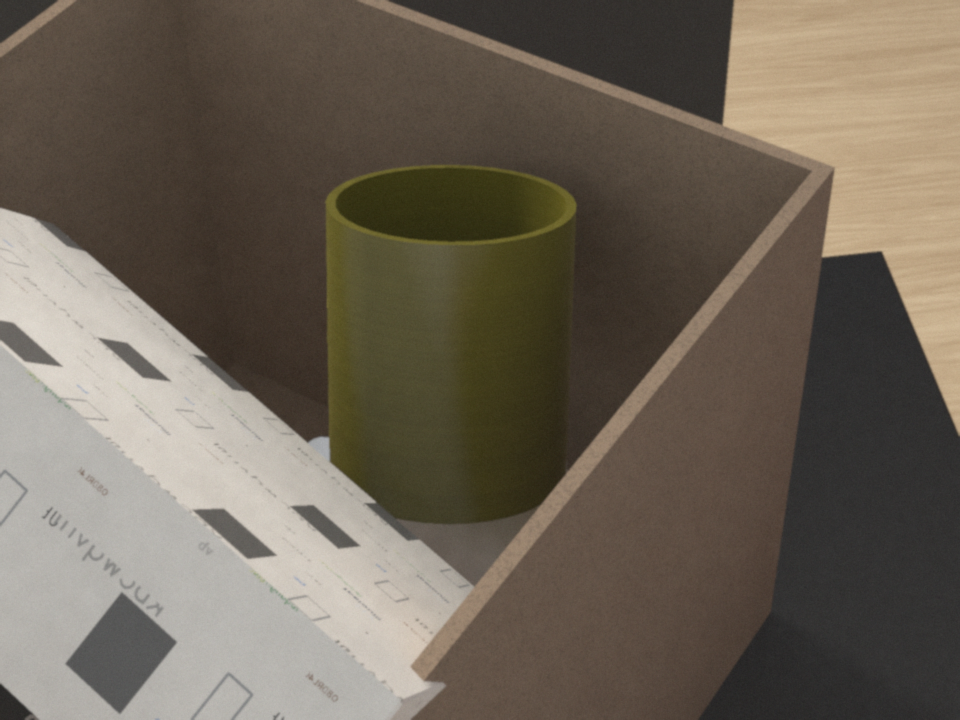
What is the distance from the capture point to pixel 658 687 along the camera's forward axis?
0.652m

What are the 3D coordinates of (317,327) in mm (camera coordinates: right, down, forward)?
(-66, -13, 794)

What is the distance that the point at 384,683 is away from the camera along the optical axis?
440 millimetres

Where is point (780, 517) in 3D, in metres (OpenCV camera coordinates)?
(0.108, 0.057, 0.707)

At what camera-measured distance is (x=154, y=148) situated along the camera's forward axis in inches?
28.92

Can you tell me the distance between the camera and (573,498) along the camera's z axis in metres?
0.507

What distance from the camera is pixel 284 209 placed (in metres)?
0.757

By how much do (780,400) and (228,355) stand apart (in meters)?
0.284

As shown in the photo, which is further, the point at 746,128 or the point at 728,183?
the point at 746,128

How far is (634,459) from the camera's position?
0.537 meters

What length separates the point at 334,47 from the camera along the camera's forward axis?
68.2 centimetres

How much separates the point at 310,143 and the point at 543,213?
0.401ft

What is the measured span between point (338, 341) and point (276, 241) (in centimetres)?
16.8

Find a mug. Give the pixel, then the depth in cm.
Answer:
[450, 339], 59.1 cm

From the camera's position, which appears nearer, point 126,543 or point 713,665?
point 126,543

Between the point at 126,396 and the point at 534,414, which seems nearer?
the point at 126,396

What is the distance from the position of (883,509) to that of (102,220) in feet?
1.071

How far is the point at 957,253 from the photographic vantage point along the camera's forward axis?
2.213 meters
